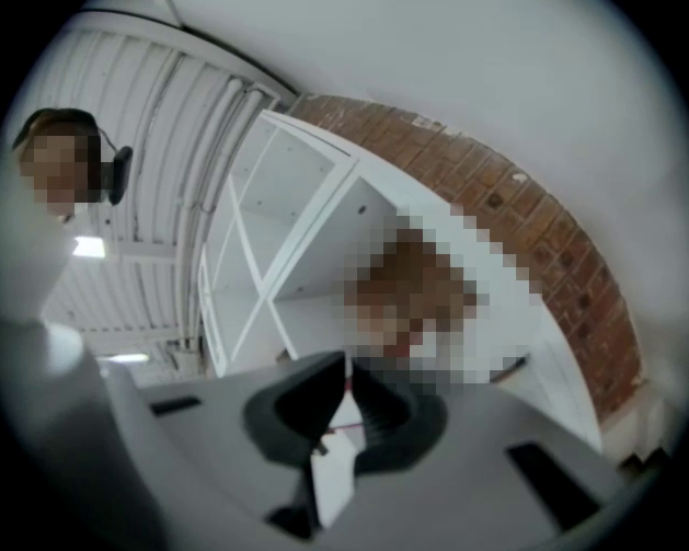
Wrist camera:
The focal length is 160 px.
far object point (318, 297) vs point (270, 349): Point (270, 349).
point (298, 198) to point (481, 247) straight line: 528 mm.
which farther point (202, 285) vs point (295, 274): Point (202, 285).
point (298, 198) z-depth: 506 mm.
